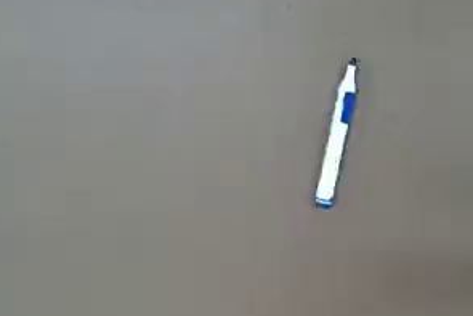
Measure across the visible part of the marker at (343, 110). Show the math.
Physical size ≈ 13.7 cm
Edges: (322, 207), (355, 58)
Apparent size = √((355 - 322)² + (207 - 58)²) = 153 px
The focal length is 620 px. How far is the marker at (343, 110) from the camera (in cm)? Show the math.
Depth = focal length · physical size / apparent size = 620 · 13.7 / 153 = 55.5 cm
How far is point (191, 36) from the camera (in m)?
0.564
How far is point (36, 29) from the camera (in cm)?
57.3
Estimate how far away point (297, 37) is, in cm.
55.8
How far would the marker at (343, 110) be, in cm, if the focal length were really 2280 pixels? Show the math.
Depth = focal length · physical size / apparent size = 2280 · 13.7 / 153 = 204.2 cm
